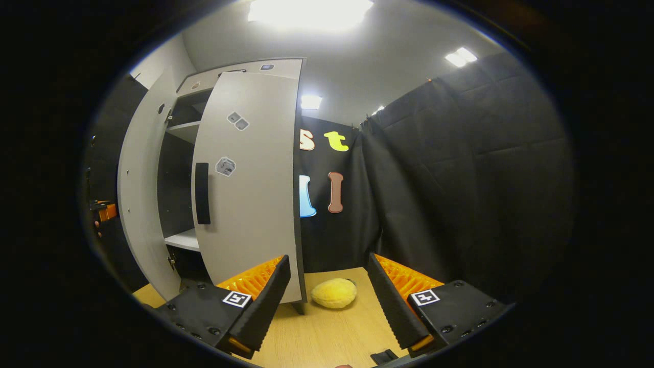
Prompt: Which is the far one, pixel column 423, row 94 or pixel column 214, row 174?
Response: pixel column 423, row 94

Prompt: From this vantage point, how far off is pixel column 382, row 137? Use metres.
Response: 1.243

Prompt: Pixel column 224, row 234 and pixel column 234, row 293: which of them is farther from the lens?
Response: pixel column 224, row 234

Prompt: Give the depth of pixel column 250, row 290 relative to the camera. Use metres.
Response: 0.080

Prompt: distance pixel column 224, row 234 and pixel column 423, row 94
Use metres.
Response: 1.270

